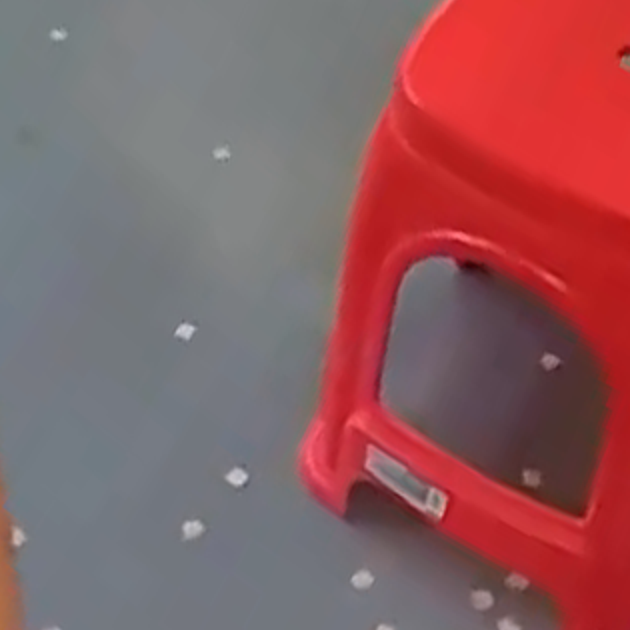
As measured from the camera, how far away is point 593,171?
3.471ft

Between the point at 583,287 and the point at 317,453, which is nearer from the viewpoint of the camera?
the point at 583,287

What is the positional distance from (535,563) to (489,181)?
30.5 centimetres

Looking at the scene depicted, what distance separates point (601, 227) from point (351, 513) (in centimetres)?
42.5

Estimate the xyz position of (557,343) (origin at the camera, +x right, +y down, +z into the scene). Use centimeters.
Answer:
(21.5, 2.5, 129.3)

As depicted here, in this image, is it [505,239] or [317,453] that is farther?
[317,453]

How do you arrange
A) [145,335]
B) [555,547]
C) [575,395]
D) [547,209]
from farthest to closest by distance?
[145,335] → [575,395] → [555,547] → [547,209]

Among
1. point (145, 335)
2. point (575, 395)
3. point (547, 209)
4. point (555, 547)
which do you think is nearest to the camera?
point (547, 209)

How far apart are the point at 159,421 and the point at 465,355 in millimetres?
291

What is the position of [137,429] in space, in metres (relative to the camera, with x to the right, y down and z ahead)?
(-0.165, 0.106, 1.400)

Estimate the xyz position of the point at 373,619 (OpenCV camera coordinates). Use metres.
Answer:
(0.045, 0.235, 1.147)

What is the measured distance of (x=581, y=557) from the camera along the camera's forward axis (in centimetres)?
101.4

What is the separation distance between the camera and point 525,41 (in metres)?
1.052

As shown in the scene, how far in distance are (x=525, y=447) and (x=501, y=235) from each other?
497mm

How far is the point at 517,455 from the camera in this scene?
4.538 feet

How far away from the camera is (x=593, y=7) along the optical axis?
38.86 inches

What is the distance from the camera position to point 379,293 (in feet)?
3.370

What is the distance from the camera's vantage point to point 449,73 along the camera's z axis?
3.694 feet

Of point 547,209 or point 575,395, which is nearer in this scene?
point 547,209

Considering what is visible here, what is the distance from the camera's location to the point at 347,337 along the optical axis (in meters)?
1.079

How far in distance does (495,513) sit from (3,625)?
28.93 inches

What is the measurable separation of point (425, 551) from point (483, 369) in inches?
10.59

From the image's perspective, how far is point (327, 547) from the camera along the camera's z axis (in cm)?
119.4
